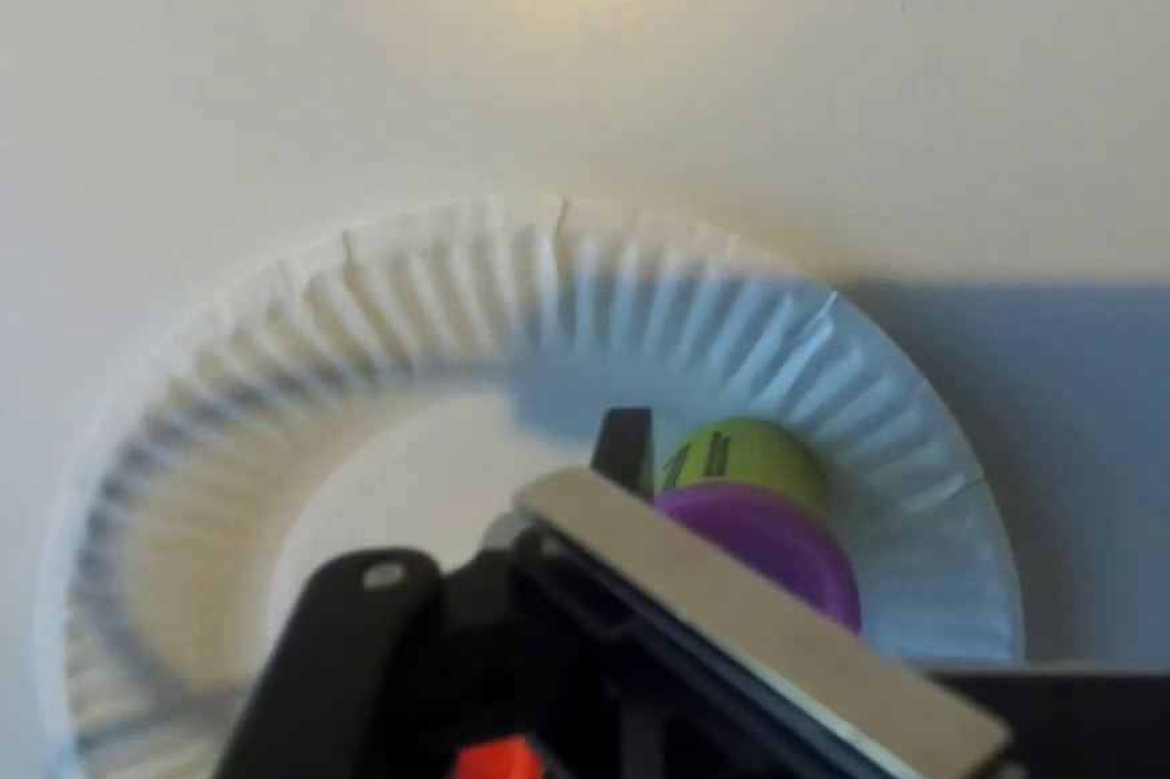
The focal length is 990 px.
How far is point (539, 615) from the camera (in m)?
0.108
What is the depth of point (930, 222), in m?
0.221
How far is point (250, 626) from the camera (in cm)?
23.1
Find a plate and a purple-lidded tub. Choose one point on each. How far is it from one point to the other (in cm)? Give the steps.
Plate: pixel (398, 378), depth: about 22.0 cm
Purple-lidded tub: pixel (738, 515), depth: about 17.5 cm
Offset across the image: about 7.9 cm
Depth offset = 22.0 - 17.5 = 4.5 cm
Distance = sqrt(offset across the image^2 + depth offset^2) = sqrt(7.9^2 + 4.5^2) = 9.1 cm
